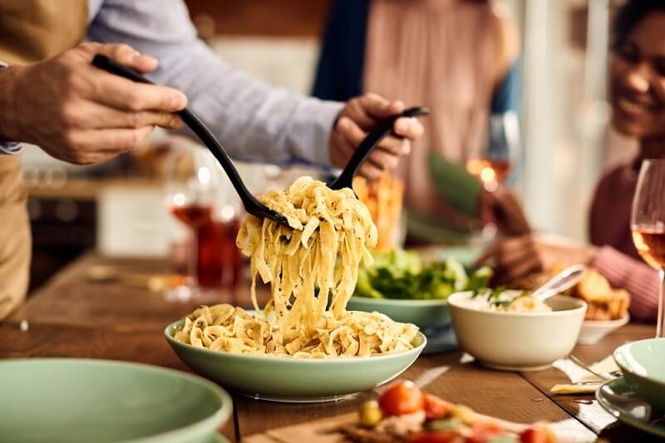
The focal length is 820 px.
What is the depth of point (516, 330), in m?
1.132
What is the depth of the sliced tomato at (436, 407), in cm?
79.0
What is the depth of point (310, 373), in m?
0.900
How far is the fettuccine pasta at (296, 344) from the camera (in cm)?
100.3
